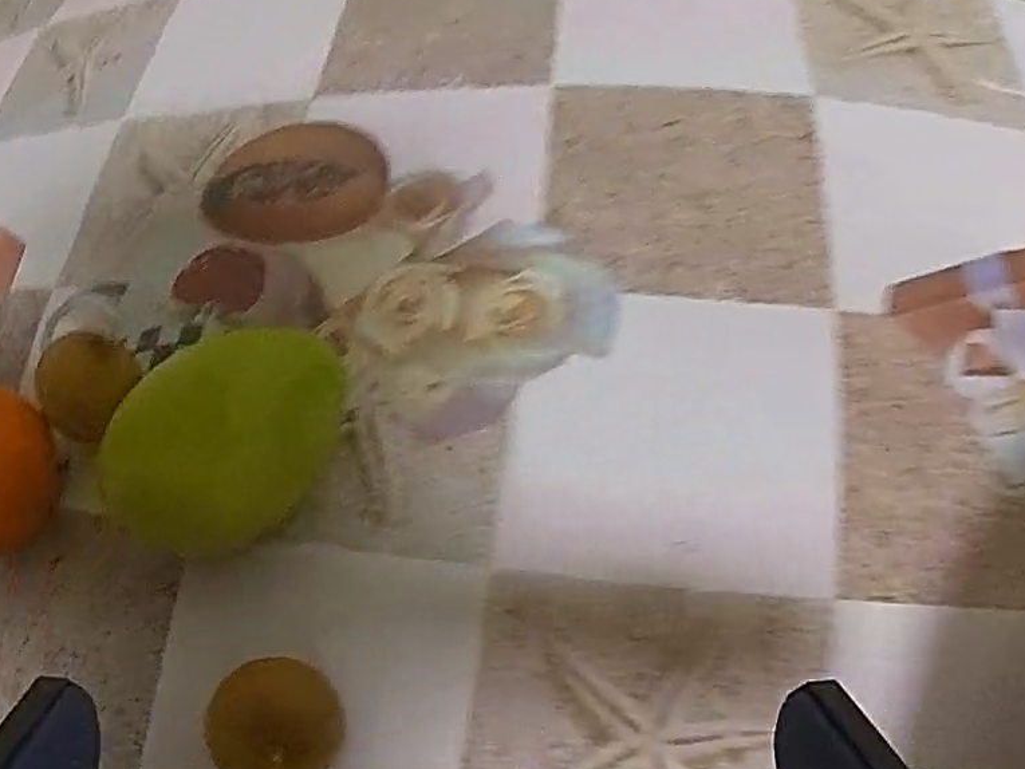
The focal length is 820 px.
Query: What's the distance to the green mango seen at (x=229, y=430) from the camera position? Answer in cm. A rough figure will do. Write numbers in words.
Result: Fifteen centimetres
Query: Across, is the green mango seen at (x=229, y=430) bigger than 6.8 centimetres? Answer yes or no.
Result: No
